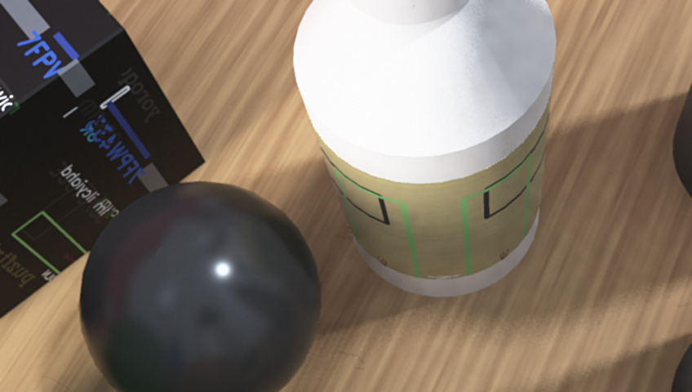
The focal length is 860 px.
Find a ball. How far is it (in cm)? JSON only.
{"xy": [200, 293], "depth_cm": 20.9}
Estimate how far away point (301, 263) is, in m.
0.228
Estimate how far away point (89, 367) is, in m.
0.274
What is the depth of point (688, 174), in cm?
26.4
